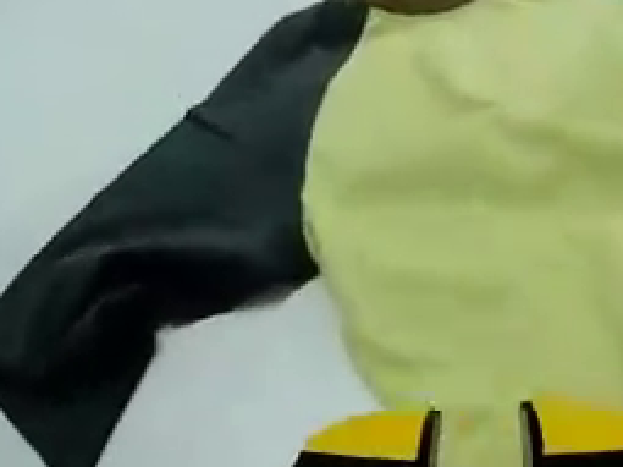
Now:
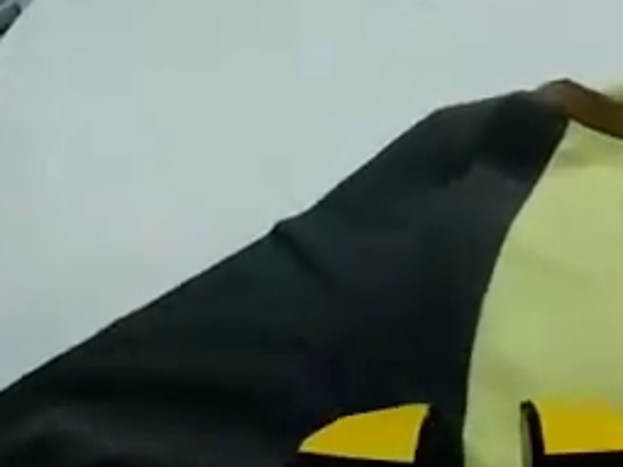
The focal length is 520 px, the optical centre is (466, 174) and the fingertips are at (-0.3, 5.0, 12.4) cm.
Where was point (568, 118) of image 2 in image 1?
[369, 7]
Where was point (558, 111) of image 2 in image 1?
[362, 3]
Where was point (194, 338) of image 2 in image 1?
[144, 189]
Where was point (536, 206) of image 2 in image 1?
[350, 67]
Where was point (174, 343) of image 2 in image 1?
[132, 197]
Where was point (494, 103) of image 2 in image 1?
[319, 6]
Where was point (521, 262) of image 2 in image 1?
[339, 101]
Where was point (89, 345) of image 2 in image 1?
[75, 220]
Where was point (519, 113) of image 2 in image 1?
[337, 9]
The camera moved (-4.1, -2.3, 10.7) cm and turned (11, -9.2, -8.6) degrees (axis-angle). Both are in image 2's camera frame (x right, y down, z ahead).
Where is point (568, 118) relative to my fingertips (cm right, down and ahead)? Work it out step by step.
In image 1: (369, 7)
Lens distortion: small
Without the rotation = (369, 7) rotated by (-11, 9.2, 8.6) degrees = (473, 108)
Shift in x = 473 − 568 = -95 px
Pixels from centre = 473 − 466 = 7 px
Depth = (focal length × move right − pixels from centre × move ahead) ÷ shift = (520 × (-4.1) − 7 × 10.7) ÷ (-95) = (-2132 − 74.9) ÷ (-95) = -2206.9 ÷ (-95) = 23.2 cm
Right of the camera = (x − centre x) × depth ÷ focal length = (568 − 466) × 23.2 ÷ 520 = 4.6 cm
Down from the camera = (y − centre y) × depth ÷ focal length = (118 − 174) × 23.2 ÷ 520 = -2.5 cm
Offset = (right, down, depth) − fingertips = (4.6, -2.5, 23.2) − (-0.3, 5.0, 12.4) = (4.9, -7.5, 10.8) cm
Between the fingers? no
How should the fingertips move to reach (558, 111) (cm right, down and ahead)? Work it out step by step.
In image 1: (362, 3)
Lens distortion: small
Without the rotation = (362, 3) rotated by (-11, 9.2, 8.6) degrees = (467, 103)
Shift in x = 467 − 558 = -91 px
Pixels from centre = 467 − 466 = 1 px
Depth = (focal length × move right − pixels from centre × move ahead) ÷ shift = (520 × (-4.1) − 1 × 10.7) ÷ (-91) = (-2132 − 10.7) ÷ (-91) = -2142.7 ÷ (-91) = 23.5 cm
Right of the camera = (x − centre x) × depth ÷ focal length = (558 − 466) × 23.5 ÷ 520 = 4.2 cm
Down from the camera = (y − centre y) × depth ÷ focal length = (111 − 174) × 23.5 ÷ 520 = -2.8 cm
Offset = (right, down, depth) − fingertips = (4.2, -2.8, 23.5) − (-0.3, 5.0, 12.4) = (4.5, -7.8, 11.1) cm
Between the fingers? no
